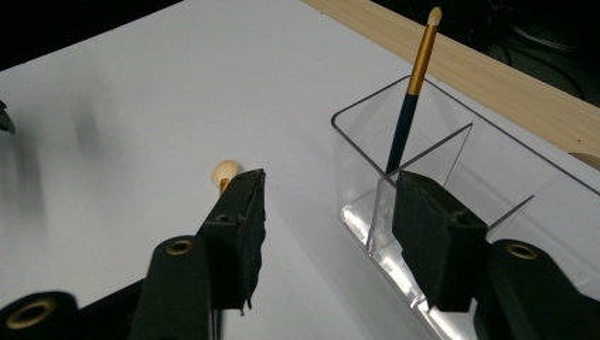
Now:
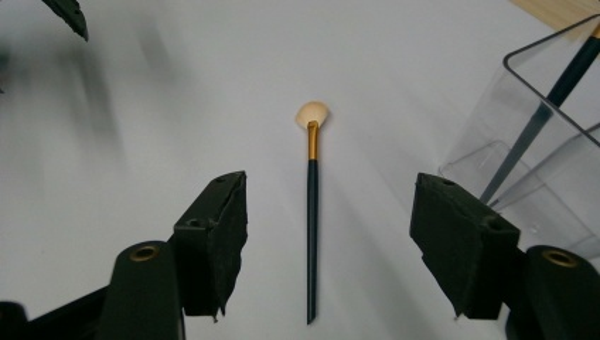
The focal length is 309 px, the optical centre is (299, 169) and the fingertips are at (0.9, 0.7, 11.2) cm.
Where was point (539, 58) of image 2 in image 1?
[376, 116]
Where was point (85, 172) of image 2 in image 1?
[5, 250]
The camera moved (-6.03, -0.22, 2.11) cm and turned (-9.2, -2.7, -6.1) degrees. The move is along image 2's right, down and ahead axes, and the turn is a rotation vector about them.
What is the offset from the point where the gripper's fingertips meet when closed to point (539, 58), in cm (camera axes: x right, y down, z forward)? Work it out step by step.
Same point in image 1: (376, 116)
Lens distortion: small
With the camera's turn undone = (376, 116) rotated by (9.2, 2.7, 6.1) degrees = (403, 72)
Parallax in x = 403 − 539 = -136 px
Pixels from centre = 403 − 299 = 104 px
Depth = (focal length × move right − pixels from centre × move ahead) ÷ parallax = (309 × (-6.03) − 104 × 2.11) ÷ (-136) = (-1863.27 − 219.44) ÷ (-136) = -2082.71 ÷ (-136) = 15.3 cm
Right of the camera ≈ 12.0 cm
Down from the camera ≈ -5.6 cm
From the fingertips = (right, down, depth) − fingertips = (12.0, -5.6, 15.3) − (0.9, 0.7, 11.2) = (11.1, -6.3, 4.1) cm
Would the fingertips close on that exact spot? no
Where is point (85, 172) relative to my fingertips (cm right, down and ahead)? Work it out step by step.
Same point in image 1: (5, 250)
Lens distortion: small
With the camera's turn undone = (5, 250) rotated by (9.2, 2.7, 6.1) degrees = (33, 168)
Parallax in x = 33 − 85 = -52 px
Pixels from centre = 33 − 299 = -266 px
Depth = (focal length × move right − pixels from centre × move ahead) ÷ parallax = (309 × (-6.03) − (-266) × 2.11) ÷ (-52) = (-1863.27 − (-561.26)) ÷ (-52) = -1302.01 ÷ (-52) = 25.0 cm
Right of the camera ≈ -17.5 cm
Down from the camera ≈ 0.2 cm
From the fingertips = (right, down, depth) − fingertips = (-17.5, 0.2, 25.0) − (0.9, 0.7, 11.2) = (-18.4, -0.5, 13.8) cm
Would the fingertips close on that exact spot? no
